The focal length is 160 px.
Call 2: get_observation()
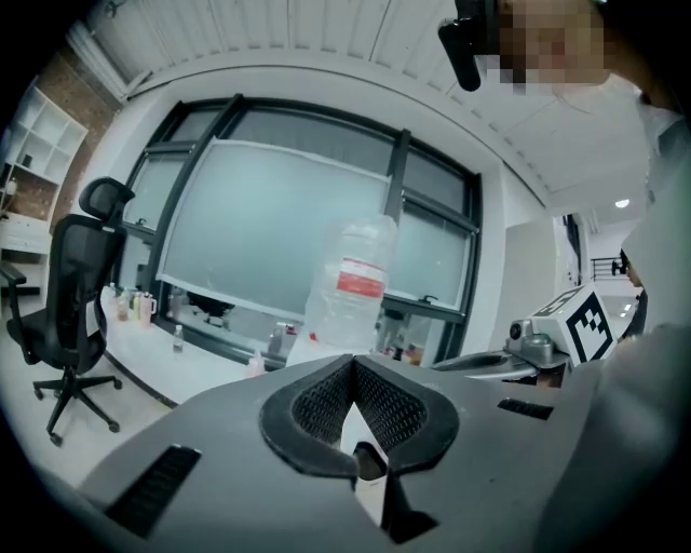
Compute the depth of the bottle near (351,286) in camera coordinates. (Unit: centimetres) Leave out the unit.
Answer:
48.4
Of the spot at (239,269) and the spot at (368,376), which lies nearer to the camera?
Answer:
spot at (368,376)
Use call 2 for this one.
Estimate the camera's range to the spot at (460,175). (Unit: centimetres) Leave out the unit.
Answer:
135.2
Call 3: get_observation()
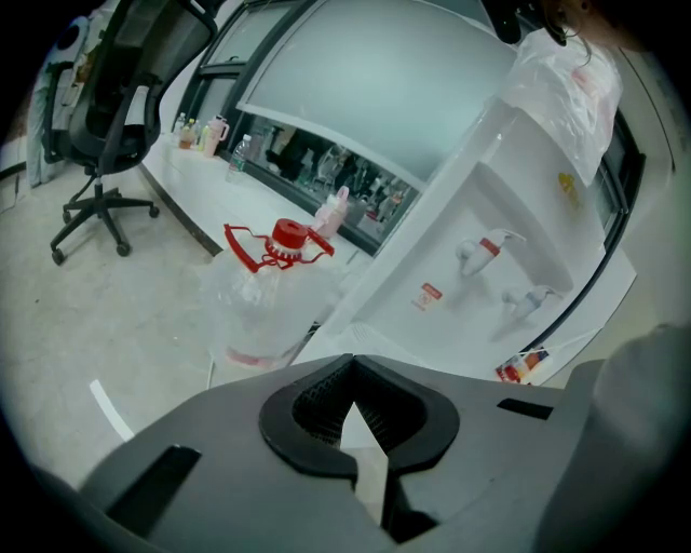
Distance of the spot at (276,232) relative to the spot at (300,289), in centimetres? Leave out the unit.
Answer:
11.4
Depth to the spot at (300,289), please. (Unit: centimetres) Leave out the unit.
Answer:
30.2
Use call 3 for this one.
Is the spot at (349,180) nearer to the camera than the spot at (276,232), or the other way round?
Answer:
spot at (276,232)
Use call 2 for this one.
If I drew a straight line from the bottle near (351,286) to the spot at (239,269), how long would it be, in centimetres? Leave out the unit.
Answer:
92.3
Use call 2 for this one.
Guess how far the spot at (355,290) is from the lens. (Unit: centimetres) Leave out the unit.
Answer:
48.7
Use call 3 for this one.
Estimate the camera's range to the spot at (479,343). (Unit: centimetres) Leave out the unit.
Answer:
23.3
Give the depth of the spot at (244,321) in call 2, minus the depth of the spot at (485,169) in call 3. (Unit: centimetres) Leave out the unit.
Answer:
96.6
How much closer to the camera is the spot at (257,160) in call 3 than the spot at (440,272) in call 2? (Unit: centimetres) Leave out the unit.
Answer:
31.2
